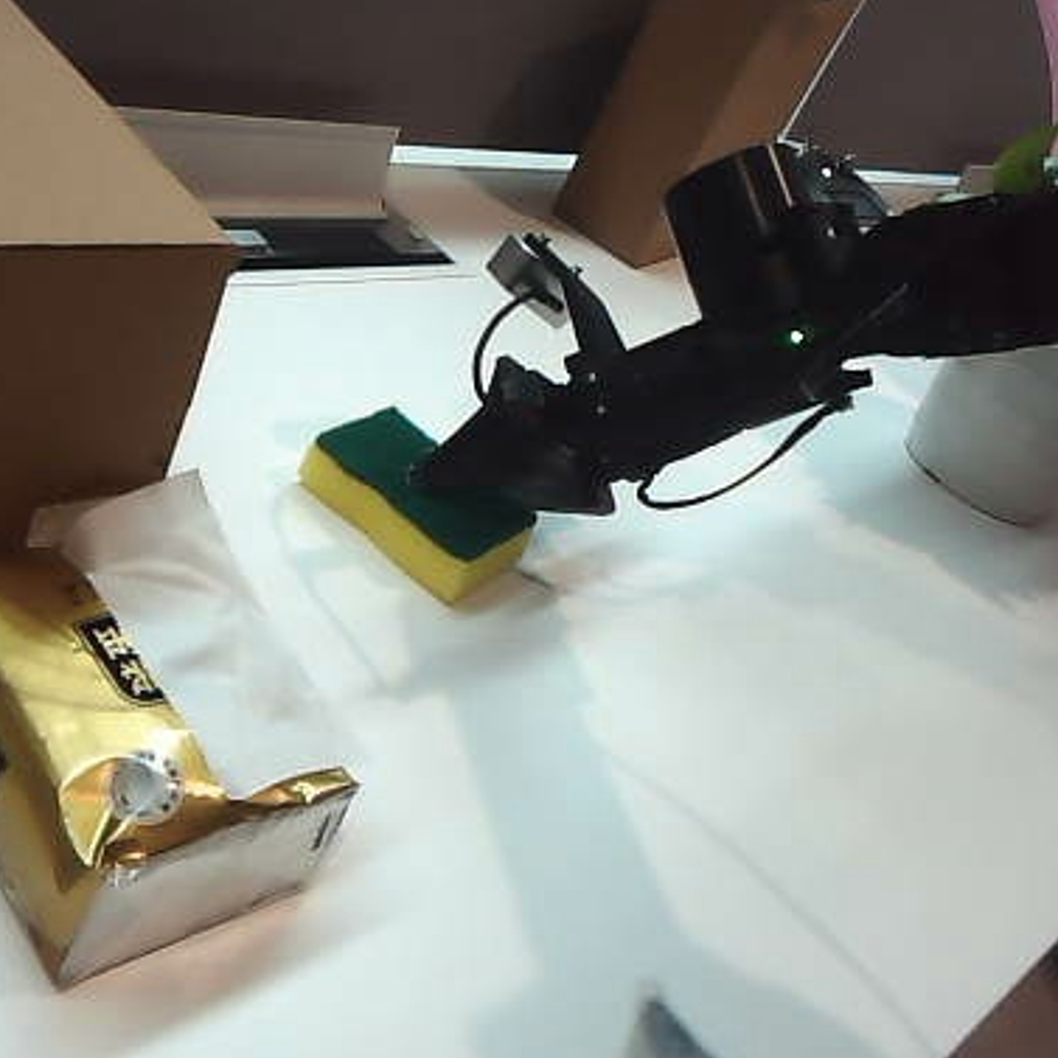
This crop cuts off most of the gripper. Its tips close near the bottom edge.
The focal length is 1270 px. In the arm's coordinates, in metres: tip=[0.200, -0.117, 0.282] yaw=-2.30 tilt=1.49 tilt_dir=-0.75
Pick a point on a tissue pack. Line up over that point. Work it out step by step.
Tissue pack: pixel (105, 770)
Spot straight below the gripper: below the picture
Offset right in the picture ≈ -0.013 m
Offset up in the picture ≈ 0.216 m
Picture right, in the arm's axes = (cos(yaw), sin(yaw)) = (cos(-2.30), sin(-2.30)) = (-0.666, -0.746)
Picture up, in the arm's axes = (-sin(yaw), cos(yaw)) = (0.746, -0.666)
Move = offset right × picture right + offset up × picture up = -0.013 × (-0.666, -0.746) + 0.216 × (0.746, -0.666) = (0.170, -0.134) m
Target = tip + move = (0.200, -0.117) + (0.170, -0.134) = (0.370, -0.251) m
Length of the move = √(0.170² + (-0.134)²) = 0.216 m
Lined up already (within 0.02 m)? 0.216 ≥ 0.02, so no
